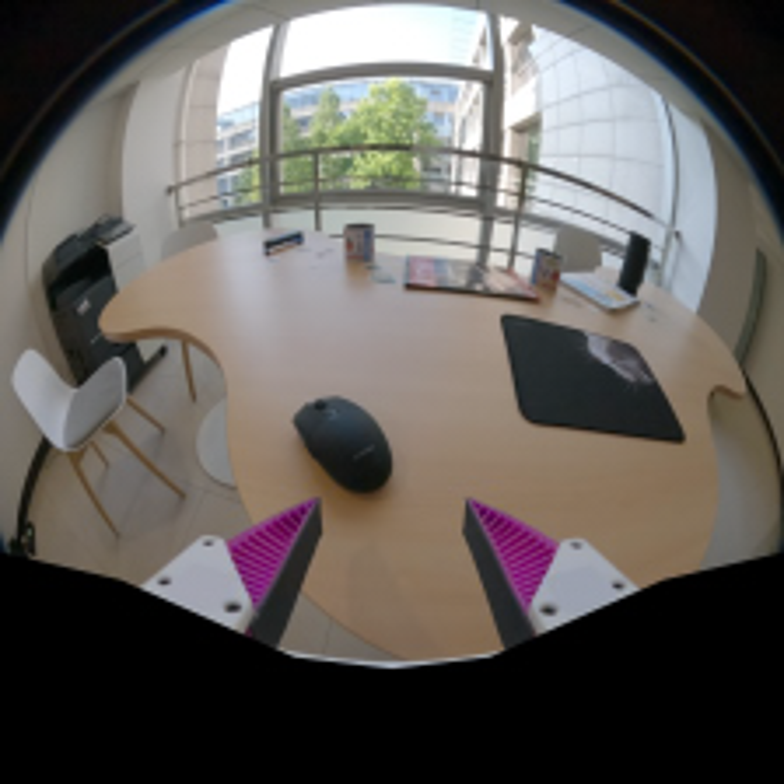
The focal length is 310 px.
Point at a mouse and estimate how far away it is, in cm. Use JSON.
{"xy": [341, 435], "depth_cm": 24.2}
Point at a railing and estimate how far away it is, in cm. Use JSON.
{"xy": [502, 190], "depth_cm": 152.7}
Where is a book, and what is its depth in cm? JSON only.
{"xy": [435, 274], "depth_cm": 59.9}
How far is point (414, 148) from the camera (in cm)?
144.0
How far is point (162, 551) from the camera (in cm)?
76.8
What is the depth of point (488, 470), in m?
0.261
